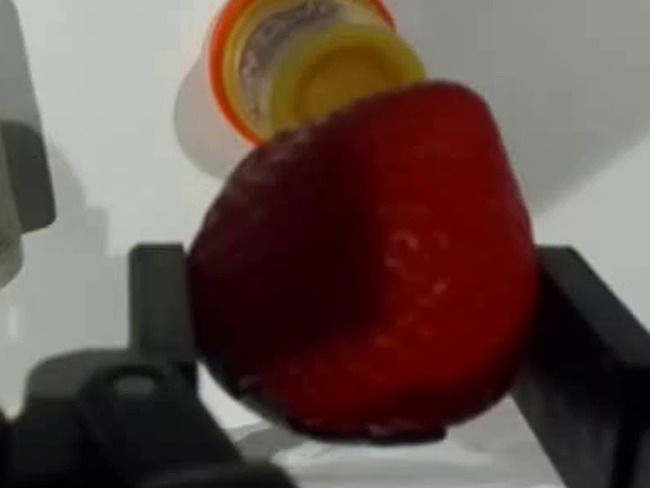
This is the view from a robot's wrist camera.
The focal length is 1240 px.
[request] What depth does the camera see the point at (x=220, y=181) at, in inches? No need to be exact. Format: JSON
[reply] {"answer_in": 14}
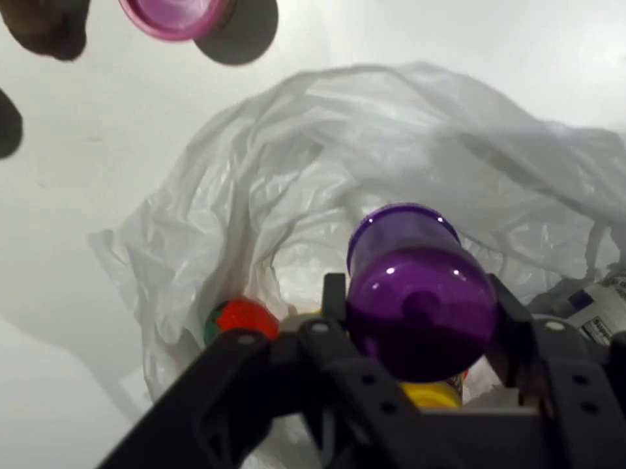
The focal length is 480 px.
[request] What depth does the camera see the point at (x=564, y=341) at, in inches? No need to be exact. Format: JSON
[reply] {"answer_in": 5}
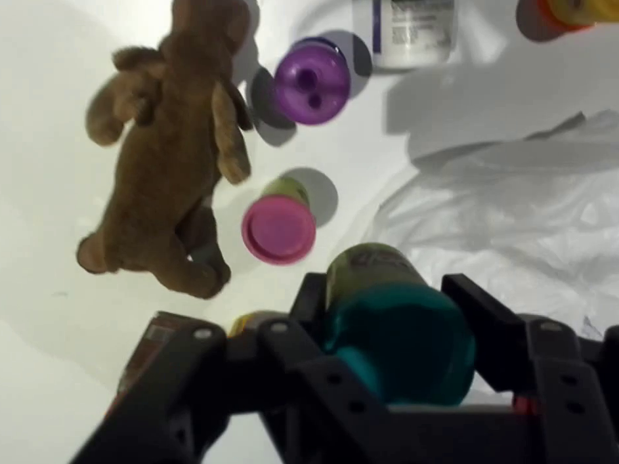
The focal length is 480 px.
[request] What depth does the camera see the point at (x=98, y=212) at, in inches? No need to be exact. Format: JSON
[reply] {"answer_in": 15}
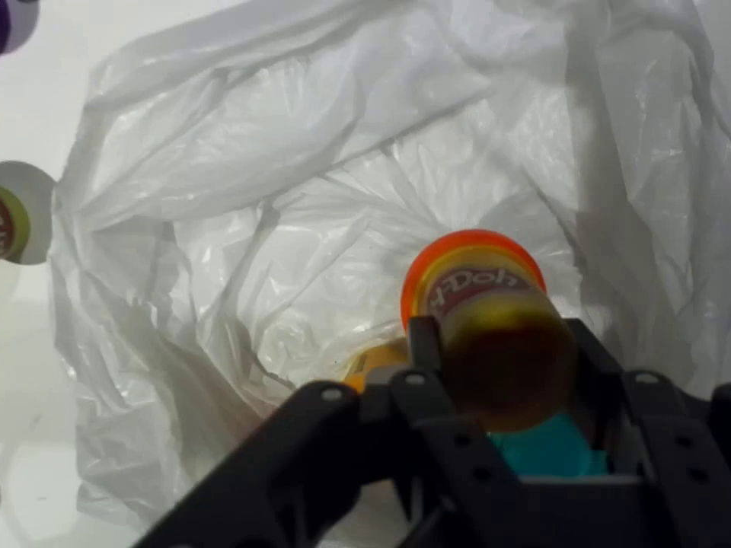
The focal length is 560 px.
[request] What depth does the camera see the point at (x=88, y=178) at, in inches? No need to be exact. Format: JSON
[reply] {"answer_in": 10}
